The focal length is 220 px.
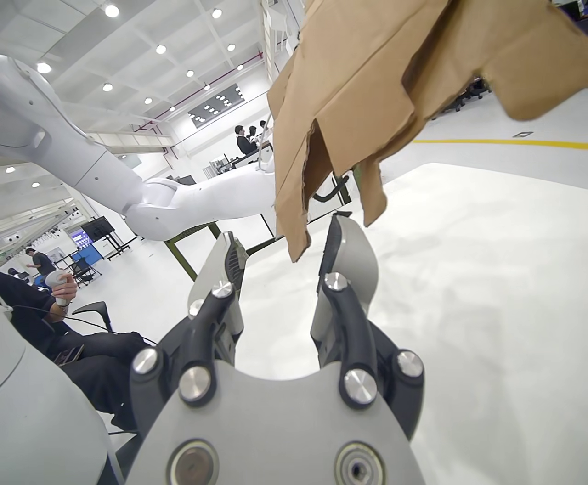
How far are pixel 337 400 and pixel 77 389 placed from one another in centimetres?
43.0

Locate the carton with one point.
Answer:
(367, 83)

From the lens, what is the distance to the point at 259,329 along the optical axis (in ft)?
1.275

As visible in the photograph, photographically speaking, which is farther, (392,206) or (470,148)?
(470,148)

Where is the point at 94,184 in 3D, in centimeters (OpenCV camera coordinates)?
(-32.9, -9.8, 38.3)

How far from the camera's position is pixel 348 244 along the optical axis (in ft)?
0.325

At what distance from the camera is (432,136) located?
2.910 m

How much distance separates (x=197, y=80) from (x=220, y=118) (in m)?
1.200

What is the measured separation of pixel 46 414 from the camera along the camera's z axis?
22.8 centimetres

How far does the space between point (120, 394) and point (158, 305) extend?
5.423 ft

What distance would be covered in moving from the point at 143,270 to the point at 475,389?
4.039 m

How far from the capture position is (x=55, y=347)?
0.766 metres

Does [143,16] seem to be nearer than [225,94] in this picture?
Yes

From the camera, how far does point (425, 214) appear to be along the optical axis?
40.6 cm

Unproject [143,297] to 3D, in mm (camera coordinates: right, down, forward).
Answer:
(-1566, 665, 2524)

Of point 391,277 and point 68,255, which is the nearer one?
point 391,277

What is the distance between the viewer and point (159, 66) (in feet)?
14.807

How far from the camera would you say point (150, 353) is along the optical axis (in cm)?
7.2
